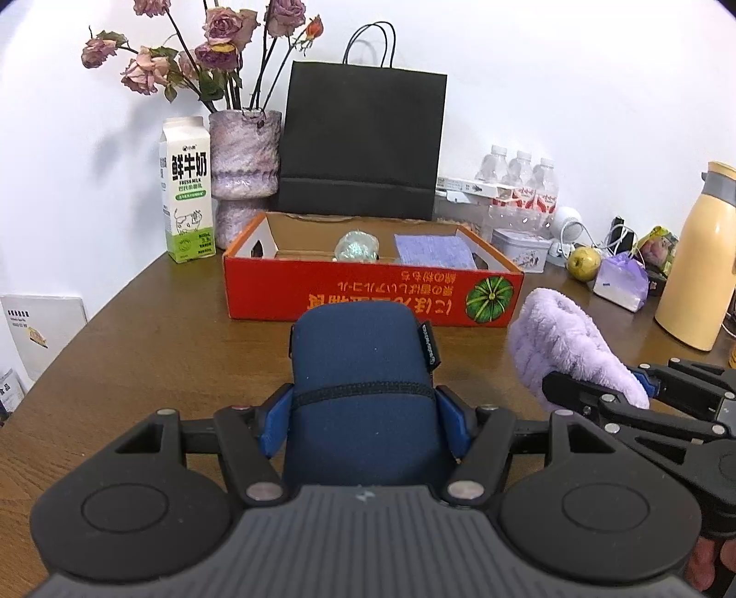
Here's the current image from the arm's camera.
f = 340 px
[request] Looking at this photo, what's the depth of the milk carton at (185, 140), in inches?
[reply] 16.5
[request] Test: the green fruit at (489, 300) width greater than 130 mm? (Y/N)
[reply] N.
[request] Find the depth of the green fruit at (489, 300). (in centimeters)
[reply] 36.8
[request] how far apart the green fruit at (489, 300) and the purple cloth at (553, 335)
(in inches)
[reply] 8.0
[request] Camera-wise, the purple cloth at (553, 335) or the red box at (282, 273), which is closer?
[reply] purple cloth
